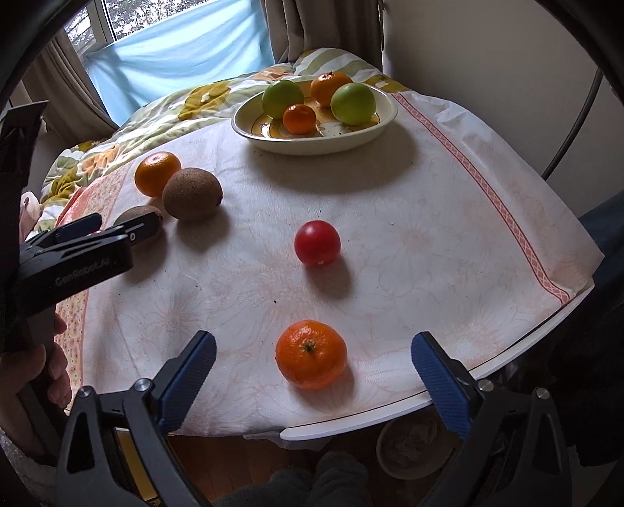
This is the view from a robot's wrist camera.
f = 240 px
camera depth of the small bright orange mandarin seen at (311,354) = 11.1 cm
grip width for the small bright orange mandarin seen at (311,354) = 3.6 cm
